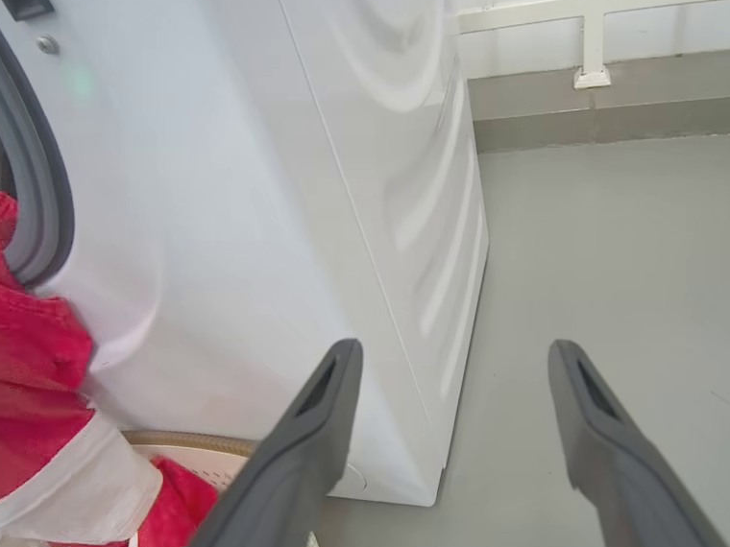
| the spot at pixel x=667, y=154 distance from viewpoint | 0.824 m |
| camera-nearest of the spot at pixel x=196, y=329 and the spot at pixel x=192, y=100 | the spot at pixel x=192, y=100 |
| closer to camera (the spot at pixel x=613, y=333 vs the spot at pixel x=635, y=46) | the spot at pixel x=613, y=333 |
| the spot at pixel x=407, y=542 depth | 0.436 m |
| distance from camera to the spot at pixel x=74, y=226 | 0.319 m |
